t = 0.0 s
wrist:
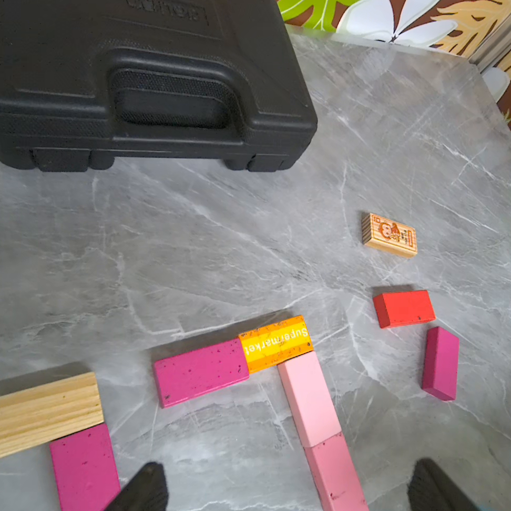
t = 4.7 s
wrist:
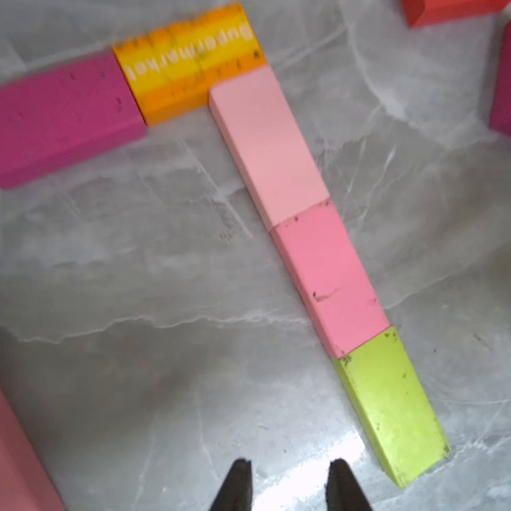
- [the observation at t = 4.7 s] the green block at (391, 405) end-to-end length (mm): 61
